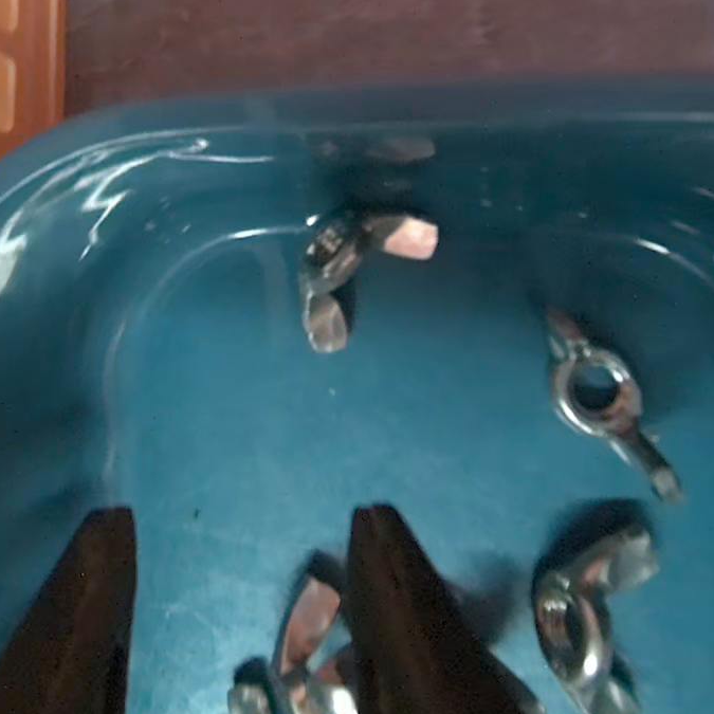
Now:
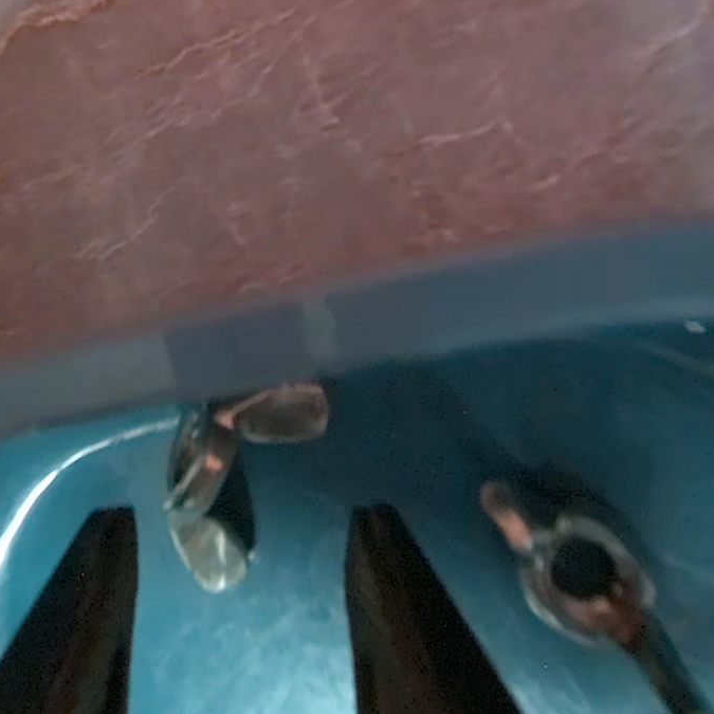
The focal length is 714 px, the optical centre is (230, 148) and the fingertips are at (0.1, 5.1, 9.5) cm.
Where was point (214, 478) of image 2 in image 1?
[346, 267]
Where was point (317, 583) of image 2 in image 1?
[394, 364]
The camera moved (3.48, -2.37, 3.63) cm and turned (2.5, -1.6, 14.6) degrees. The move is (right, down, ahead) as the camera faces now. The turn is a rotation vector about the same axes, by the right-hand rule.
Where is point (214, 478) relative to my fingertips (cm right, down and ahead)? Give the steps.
In image 1: (346, 267)
Lens distortion: small
With the camera's turn undone = (346, 267) rotated by (-2.5, 1.6, -14.6) degrees = (398, 263)
Disparity in y = 263 − 478 = -215 px
Pixels from centre = 263 − 148 = 115 px
Depth = (focal length × move down − pixels from centre × move ahead) ÷ disparity = (714 × (-2.37) − 115 × 3.63) ÷ (-215) = (-1692.18 − 417.45) ÷ (-215) = -2109.63 ÷ (-215) = 9.8 cm
Right of the camera ≈ -0.2 cm
Down from the camera ≈ 4.2 cm
Offset = (right, down, depth) − fingertips = (-0.2, 4.2, 9.8) − (0.1, 5.1, 9.5) = (-0.3, -0.9, 0.3) cm
If I closed now, would that point be between the fingertips? maybe
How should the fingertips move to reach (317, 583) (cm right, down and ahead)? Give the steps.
In image 1: (394, 364)
Lens distortion: small
With the camera's turn undone = (394, 364) rotated by (-2.5, 1.6, -14.6) degrees = (472, 348)
Disparity in y = 348 − 583 = -235 px
Pixels from centre = 348 − 148 = 200 px
Depth = (focal length × move down − pixels from centre × move ahead) ÷ disparity = (714 × (-2.37) − 200 × 3.63) ÷ (-235) = (-1692.18 − 726) ÷ (-235) = -2418.18 ÷ (-235) = 10.3 cm
Right of the camera ≈ 1.3 cm
Down from the camera ≈ 5.9 cm
Offset = (right, down, depth) − fingertips = (1.3, 5.9, 10.3) − (0.1, 5.1, 9.5) = (1.2, 0.8, 0.8) cm
If I closed now, would that point be between the fingertips? maybe
